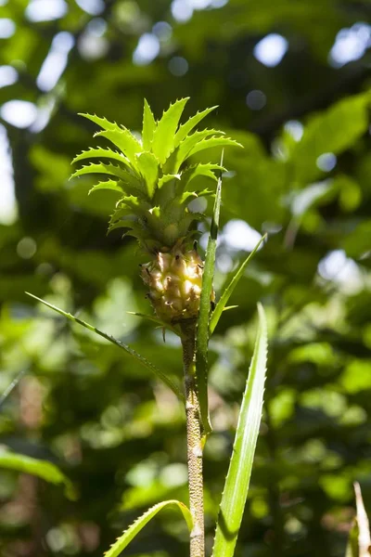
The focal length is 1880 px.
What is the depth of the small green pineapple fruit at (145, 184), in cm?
99.0
